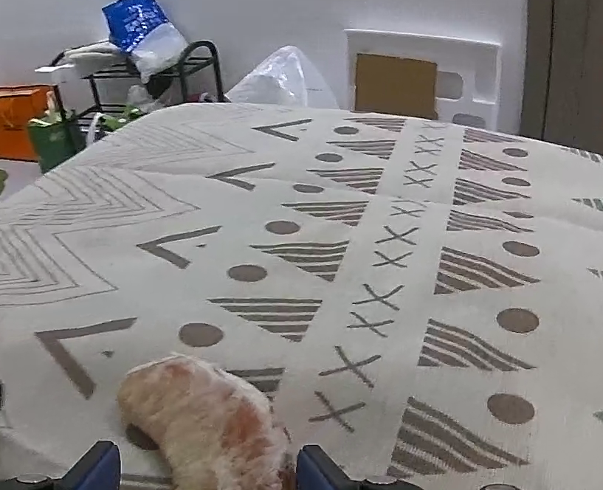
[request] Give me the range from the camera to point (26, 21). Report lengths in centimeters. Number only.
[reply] 203.8
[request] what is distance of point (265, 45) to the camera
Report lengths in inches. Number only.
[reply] 68.3
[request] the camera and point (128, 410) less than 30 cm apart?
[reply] Yes.
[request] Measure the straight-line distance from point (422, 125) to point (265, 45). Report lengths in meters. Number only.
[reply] 1.448
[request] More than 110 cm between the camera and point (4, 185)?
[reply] Yes.
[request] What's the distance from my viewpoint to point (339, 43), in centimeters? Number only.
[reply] 163.4
